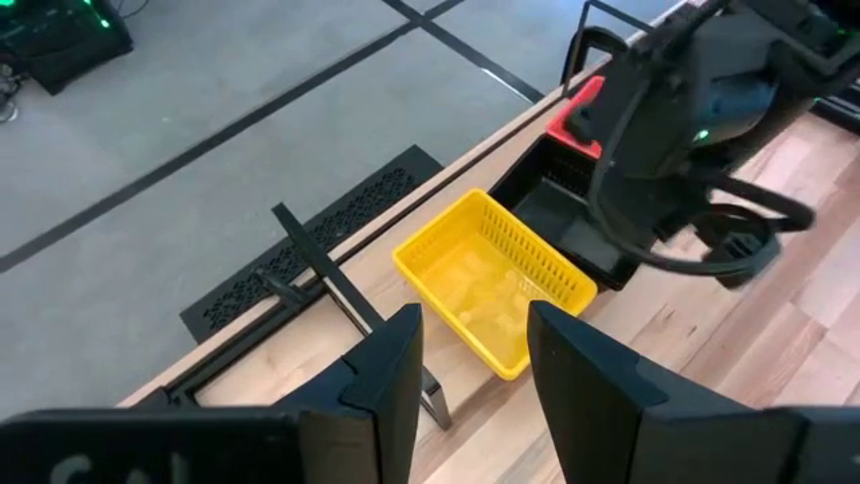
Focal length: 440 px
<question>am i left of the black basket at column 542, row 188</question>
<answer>Yes.</answer>
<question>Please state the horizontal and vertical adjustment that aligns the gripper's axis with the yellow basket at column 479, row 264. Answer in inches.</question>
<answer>The sideways and vertical offset from the gripper's axis to the yellow basket at column 479, row 264 is 1.4 inches to the right and 4.7 inches down.</answer>
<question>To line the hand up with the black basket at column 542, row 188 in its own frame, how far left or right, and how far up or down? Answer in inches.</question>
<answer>Aligning the claw with the black basket at column 542, row 188 in the end effector's frame takes 4.6 inches to the right and 2.2 inches down.</answer>
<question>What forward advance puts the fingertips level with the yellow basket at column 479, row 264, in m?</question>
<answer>Along the gripper's pointing direction, the yellow basket at column 479, row 264 lies ahead of the fingertips by 0.330 metres.</answer>
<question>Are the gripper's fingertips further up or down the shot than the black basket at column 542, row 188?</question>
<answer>The gripper's fingertips are further down in the shot.</answer>
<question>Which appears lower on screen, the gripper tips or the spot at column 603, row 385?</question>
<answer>In the image, the spot at column 603, row 385 appears lower than the gripper tips.</answer>
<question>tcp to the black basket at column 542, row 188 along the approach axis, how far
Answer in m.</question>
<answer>Along the gripper's pointing direction, the black basket at column 542, row 188 lies ahead of the fingertips by 0.409 metres.</answer>
